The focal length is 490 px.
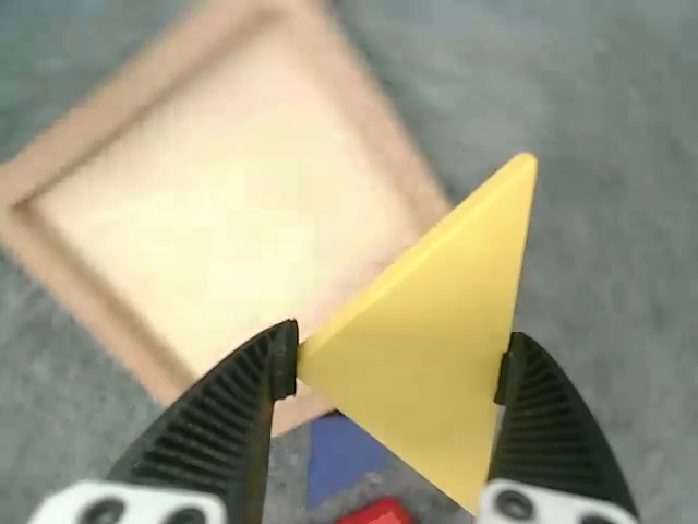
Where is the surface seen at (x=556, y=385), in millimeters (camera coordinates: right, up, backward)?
(44, -27, -103)

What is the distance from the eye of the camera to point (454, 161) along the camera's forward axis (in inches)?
6.30

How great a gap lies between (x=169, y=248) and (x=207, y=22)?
0.071m

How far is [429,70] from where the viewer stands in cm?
15.0

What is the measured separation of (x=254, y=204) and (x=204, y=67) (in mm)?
43

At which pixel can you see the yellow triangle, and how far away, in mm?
(436, 328), 117 mm

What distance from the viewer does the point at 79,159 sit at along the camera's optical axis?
152 millimetres

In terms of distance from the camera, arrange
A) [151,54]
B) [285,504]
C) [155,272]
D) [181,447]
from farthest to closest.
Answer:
1. [285,504]
2. [155,272]
3. [151,54]
4. [181,447]

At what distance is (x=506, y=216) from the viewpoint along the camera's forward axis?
106mm

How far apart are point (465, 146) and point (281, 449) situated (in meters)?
0.136

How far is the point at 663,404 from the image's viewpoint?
0.647ft

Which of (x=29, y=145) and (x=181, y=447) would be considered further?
(x=29, y=145)

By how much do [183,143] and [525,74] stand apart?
10.7 cm

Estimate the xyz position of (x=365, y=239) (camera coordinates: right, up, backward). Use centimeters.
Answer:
(0.8, 0.6, -16.6)

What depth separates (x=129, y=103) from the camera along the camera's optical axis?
144 mm

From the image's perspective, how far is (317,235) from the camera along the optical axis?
166mm

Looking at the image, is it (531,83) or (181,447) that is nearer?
(181,447)

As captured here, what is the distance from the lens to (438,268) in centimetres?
11.0
